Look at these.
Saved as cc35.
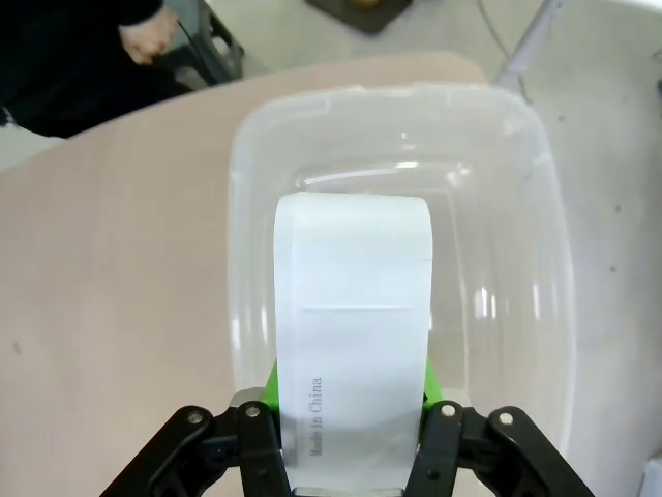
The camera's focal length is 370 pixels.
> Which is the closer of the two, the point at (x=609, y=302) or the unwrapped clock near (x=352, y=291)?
The unwrapped clock near (x=352, y=291).
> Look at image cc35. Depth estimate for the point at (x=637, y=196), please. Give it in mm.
Approx. 1138 mm.
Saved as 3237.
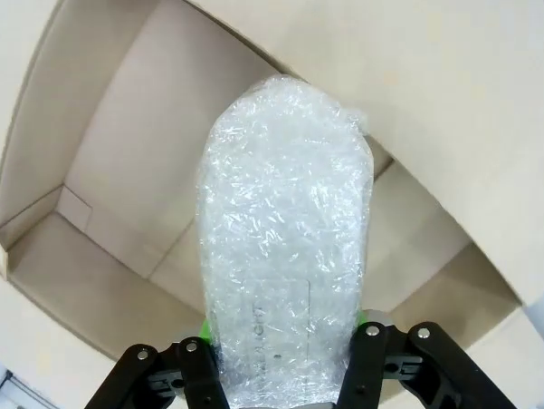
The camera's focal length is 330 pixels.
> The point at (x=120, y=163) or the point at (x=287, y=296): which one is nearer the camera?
The point at (x=287, y=296).
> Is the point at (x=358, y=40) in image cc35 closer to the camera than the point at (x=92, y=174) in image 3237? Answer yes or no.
No.
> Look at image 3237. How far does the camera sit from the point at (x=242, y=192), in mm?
Approx. 92 mm.
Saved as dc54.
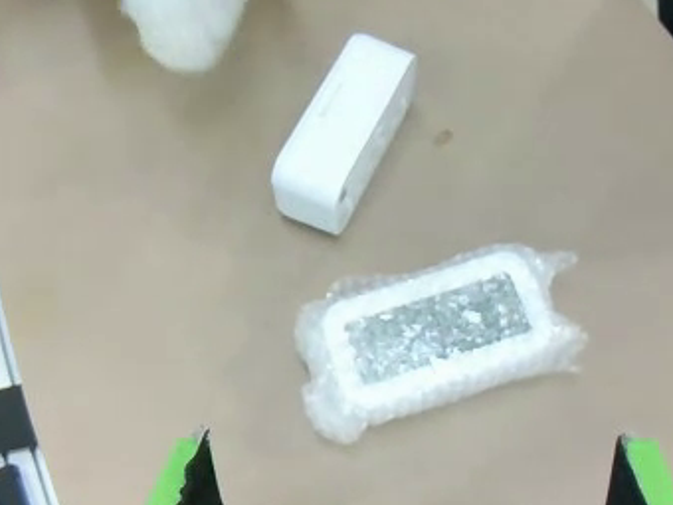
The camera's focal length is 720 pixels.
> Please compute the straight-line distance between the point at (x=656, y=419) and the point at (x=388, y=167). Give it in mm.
Approx. 263 mm.
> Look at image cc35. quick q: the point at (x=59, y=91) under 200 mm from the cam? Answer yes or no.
No.
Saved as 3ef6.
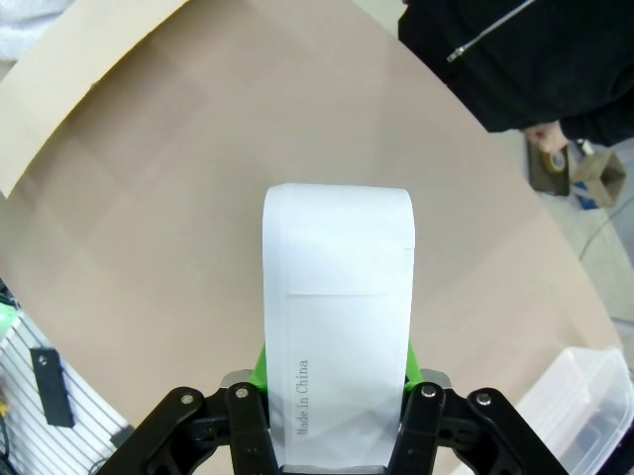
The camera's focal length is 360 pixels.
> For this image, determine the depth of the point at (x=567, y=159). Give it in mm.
Approx. 1469 mm.
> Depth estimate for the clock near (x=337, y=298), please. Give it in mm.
Approx. 100 mm.
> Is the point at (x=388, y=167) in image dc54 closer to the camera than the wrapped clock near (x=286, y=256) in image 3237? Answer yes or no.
No.
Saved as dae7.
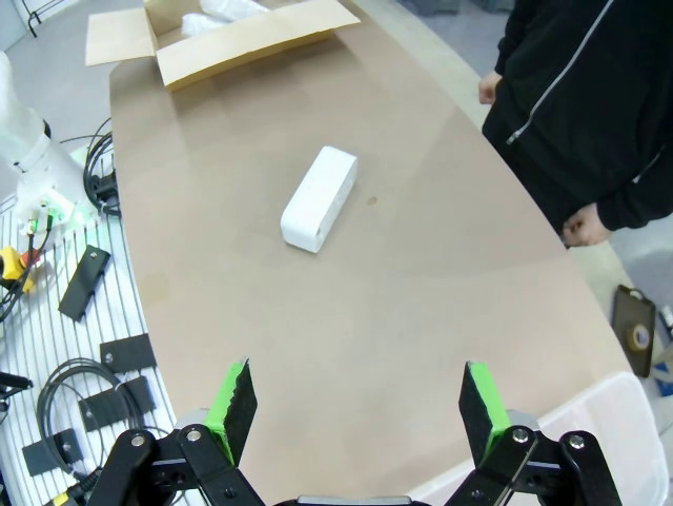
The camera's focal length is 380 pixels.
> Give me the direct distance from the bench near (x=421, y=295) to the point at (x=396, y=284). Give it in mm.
Approx. 36 mm.
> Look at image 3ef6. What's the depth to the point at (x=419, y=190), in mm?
Approx. 421 mm.
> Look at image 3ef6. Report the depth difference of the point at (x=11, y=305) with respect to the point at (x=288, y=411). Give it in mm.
Approx. 347 mm.
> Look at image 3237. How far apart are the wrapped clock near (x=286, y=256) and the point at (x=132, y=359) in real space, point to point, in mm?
Approx. 63 mm.
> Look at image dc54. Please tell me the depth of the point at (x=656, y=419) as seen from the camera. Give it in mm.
Approx. 445 mm.
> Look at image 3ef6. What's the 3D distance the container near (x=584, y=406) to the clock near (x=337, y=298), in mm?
Approx. 663 mm.
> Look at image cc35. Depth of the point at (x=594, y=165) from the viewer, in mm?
Approx. 1165 mm.
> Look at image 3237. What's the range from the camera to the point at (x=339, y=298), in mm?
Approx. 99 mm.
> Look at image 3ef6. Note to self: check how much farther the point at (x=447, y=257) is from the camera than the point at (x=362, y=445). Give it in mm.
Approx. 320 mm.
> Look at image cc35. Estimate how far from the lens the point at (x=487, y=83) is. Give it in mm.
Approx. 319 mm.
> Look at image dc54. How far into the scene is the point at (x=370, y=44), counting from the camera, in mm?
Approx. 489 mm.
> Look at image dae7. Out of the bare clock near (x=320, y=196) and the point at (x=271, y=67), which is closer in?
The bare clock near (x=320, y=196).
